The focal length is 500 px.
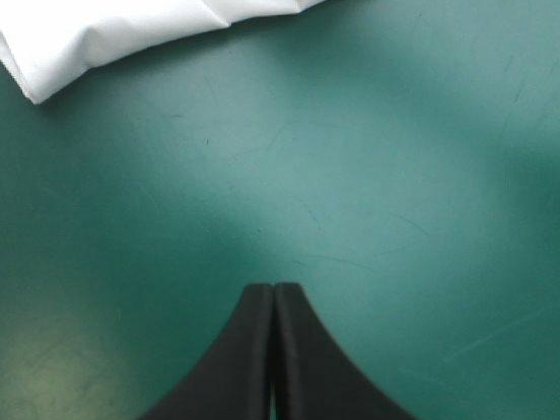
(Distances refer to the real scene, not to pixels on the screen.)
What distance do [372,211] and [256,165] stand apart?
80 millimetres

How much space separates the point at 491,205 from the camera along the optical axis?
32.9 centimetres

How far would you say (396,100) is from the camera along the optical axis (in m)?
0.324

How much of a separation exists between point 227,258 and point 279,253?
0.107 ft

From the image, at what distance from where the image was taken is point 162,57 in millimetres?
313

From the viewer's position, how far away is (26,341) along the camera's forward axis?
308mm

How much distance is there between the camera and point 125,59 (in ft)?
1.026

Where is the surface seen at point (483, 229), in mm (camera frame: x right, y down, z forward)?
(131, 13, 329)

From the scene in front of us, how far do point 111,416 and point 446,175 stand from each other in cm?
25.7

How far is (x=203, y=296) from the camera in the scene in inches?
12.39

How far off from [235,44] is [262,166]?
81 millimetres

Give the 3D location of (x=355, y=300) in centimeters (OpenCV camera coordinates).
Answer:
(4.8, 5.7, 32.2)

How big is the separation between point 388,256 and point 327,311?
53 millimetres

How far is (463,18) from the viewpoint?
327 mm

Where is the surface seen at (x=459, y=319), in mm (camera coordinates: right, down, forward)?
(114, 69, 327)

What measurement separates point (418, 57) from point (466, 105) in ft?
0.144

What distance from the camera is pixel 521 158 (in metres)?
0.331

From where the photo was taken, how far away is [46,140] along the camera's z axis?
12.12 inches
